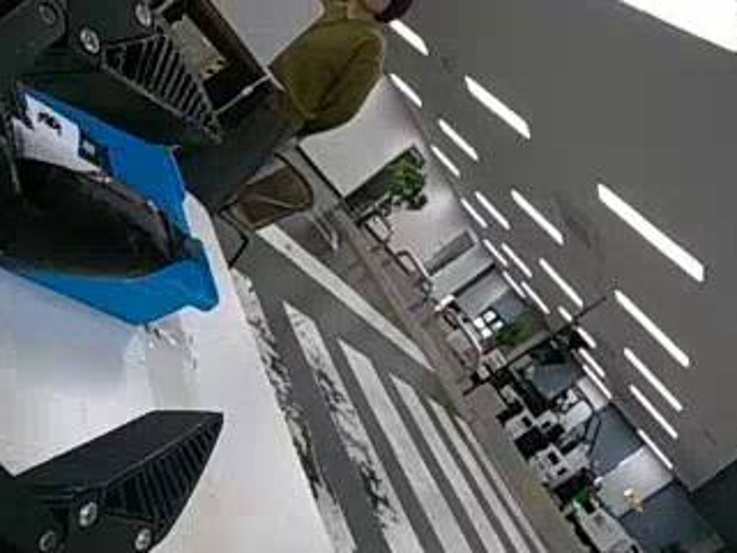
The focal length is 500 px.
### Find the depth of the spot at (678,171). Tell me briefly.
Close to 3.28 m.

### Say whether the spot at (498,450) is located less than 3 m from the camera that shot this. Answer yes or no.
No

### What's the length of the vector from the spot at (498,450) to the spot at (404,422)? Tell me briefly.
Approximately 3.34 m.

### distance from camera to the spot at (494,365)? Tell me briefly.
Maybe 7.16 m.

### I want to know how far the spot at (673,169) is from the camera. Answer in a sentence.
I'd say 3.31 m.

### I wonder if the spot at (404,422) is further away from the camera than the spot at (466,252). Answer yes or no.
No

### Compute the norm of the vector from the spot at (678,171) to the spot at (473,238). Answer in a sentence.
That's roughly 3.93 m.

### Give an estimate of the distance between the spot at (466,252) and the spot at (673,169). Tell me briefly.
Somewhere around 3.99 m.

